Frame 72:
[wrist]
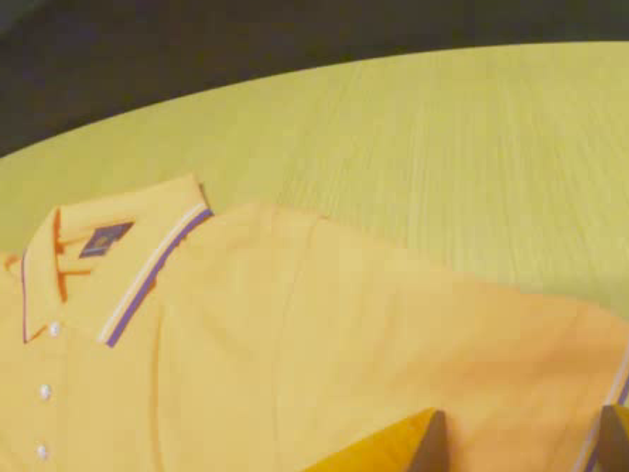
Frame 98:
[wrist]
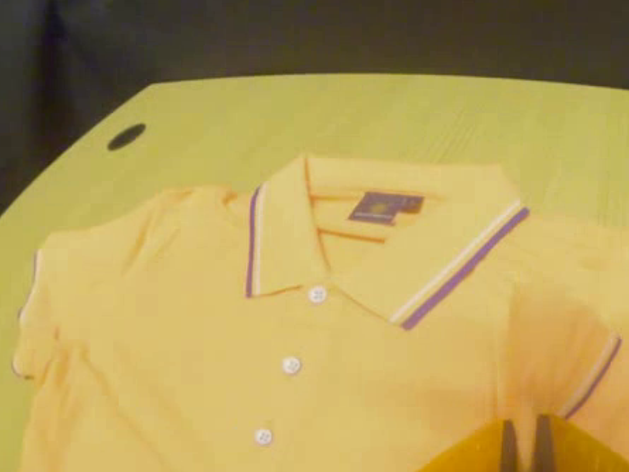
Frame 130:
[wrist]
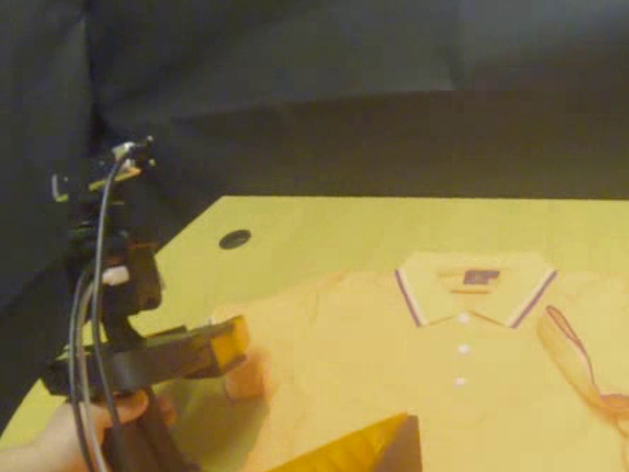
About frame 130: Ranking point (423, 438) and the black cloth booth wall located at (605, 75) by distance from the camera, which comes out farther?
The black cloth booth wall located at (605, 75)
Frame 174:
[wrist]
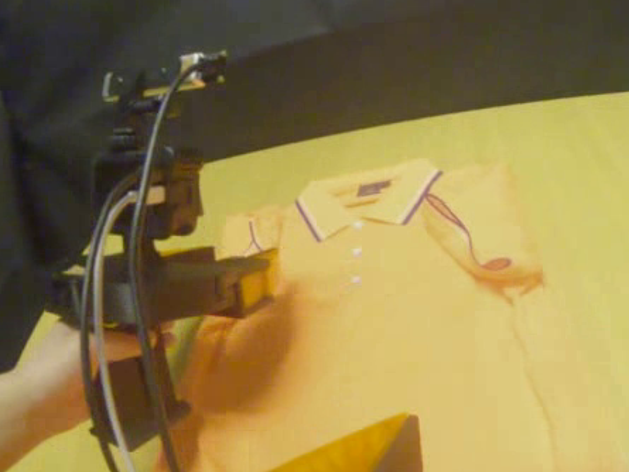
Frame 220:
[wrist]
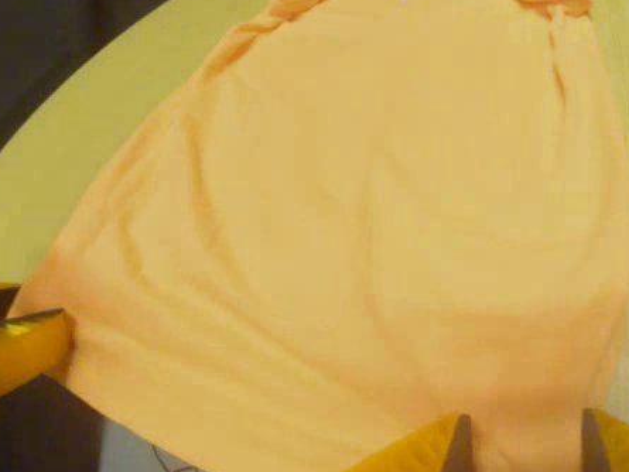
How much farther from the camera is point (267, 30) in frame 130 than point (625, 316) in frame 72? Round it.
0.54 m
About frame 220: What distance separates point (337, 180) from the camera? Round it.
0.23 m
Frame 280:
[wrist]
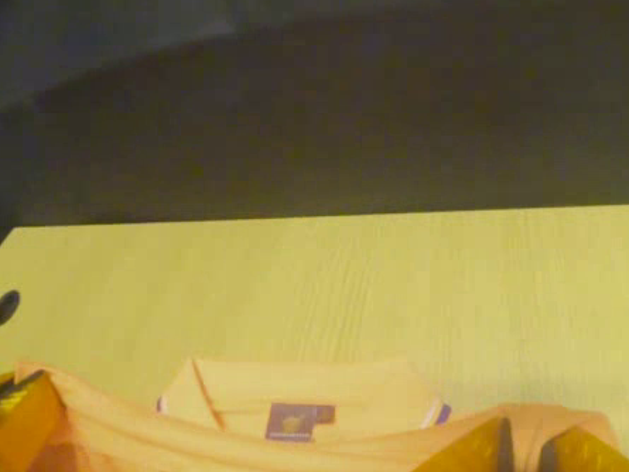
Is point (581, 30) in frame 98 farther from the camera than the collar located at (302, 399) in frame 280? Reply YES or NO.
YES
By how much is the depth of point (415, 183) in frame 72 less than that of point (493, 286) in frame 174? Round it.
0.12 m
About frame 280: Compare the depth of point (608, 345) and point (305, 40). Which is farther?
Point (305, 40)
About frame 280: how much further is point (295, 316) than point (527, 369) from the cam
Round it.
0.09 m
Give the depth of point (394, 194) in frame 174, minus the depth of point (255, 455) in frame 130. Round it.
0.16 m
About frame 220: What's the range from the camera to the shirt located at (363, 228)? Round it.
0.20 m
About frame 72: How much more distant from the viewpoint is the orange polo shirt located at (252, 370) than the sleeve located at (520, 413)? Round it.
0.05 m
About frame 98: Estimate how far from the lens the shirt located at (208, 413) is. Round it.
0.20 m
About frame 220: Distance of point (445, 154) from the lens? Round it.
0.21 m
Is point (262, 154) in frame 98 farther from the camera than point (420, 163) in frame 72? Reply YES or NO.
YES
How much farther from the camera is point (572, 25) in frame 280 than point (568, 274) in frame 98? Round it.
0.04 m
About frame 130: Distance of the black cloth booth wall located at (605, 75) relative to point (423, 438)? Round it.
0.53 m
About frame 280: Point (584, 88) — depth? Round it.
0.26 m
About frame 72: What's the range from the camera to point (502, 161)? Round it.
0.21 m
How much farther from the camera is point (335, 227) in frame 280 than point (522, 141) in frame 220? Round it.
0.16 m
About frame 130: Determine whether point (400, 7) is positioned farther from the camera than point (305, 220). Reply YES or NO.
NO
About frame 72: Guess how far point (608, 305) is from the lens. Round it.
0.13 m
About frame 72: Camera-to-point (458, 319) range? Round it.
0.16 m
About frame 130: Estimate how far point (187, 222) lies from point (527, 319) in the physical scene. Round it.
0.77 m
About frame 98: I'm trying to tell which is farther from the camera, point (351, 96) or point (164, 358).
Point (351, 96)
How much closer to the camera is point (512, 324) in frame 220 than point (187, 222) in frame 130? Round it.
0.82 m
